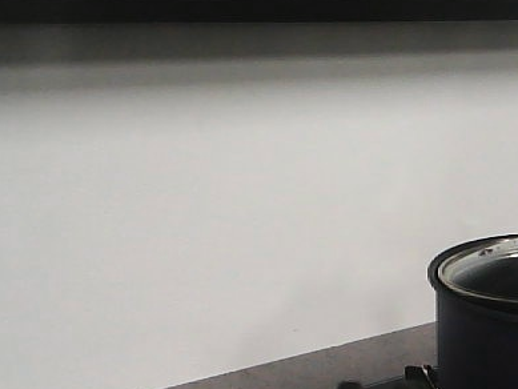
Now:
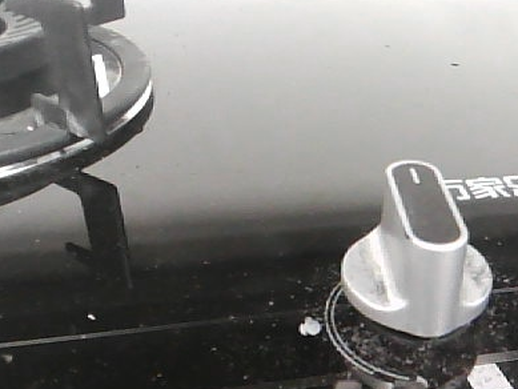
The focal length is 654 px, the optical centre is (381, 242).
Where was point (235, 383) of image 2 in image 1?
out of view
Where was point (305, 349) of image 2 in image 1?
out of view
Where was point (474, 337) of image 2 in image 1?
out of view
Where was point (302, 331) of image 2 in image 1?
out of view
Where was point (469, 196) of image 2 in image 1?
out of view
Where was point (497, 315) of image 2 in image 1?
out of view
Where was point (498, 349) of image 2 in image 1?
out of view
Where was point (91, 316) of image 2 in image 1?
out of view
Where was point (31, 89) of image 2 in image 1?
out of view
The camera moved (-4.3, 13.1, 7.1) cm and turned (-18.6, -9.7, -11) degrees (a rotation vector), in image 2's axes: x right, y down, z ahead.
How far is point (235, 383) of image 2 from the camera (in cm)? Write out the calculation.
Same point in image 1: out of view, so can't triangulate
Depth by eye ≈ 16.8 cm
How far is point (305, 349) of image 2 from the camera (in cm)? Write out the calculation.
Same point in image 1: out of view, so can't triangulate
Depth by eye ≈ 17.9 cm
